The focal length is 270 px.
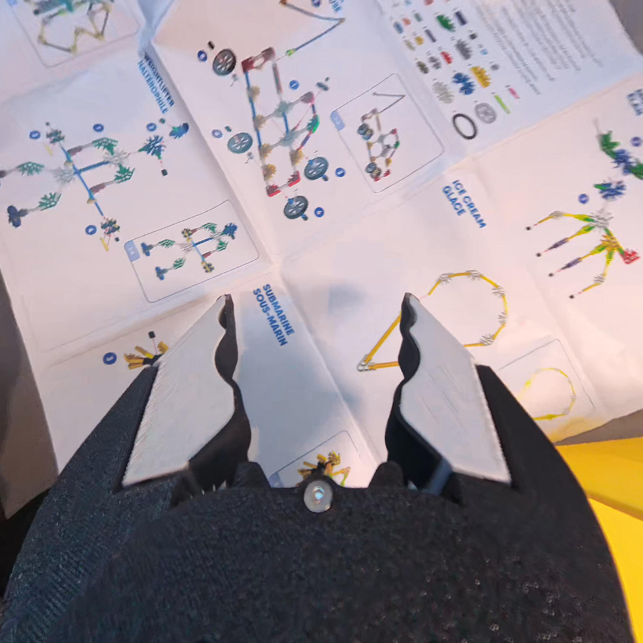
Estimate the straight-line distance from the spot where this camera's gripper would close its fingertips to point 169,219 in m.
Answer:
0.12

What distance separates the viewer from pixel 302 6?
0.19 m

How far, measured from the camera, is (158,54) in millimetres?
191

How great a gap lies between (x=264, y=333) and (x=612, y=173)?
0.25 metres

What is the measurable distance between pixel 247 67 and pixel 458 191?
6.68 inches

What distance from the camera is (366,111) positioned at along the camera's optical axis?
18.4 centimetres

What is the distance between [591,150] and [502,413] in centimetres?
21.7

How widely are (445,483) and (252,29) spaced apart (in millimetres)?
285

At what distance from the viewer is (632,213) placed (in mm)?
175

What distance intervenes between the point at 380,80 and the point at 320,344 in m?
0.18

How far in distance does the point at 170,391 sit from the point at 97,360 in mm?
146

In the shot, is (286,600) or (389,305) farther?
(389,305)

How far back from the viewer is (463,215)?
178 millimetres

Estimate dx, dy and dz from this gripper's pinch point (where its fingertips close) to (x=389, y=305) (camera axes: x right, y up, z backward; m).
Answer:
(0.044, -0.004, -0.023)

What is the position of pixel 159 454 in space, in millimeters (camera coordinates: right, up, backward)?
(-37, -31, -62)

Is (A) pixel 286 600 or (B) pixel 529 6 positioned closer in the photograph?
(A) pixel 286 600

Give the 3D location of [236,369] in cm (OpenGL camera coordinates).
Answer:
(-5.5, -3.1, -17.5)

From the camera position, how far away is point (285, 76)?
0.19 metres

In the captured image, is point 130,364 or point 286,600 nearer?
point 286,600

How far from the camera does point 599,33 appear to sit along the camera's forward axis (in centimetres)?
18.3

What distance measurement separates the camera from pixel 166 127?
0.617 feet

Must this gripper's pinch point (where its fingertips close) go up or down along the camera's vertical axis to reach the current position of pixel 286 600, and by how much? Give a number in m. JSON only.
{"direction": "down", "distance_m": 0.056}

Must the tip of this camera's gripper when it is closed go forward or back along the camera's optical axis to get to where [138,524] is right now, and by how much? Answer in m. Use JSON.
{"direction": "back", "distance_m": 0.102}

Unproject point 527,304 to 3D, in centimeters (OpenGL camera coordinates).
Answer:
(13.2, 1.1, -17.3)

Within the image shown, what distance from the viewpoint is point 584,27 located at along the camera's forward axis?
0.18m
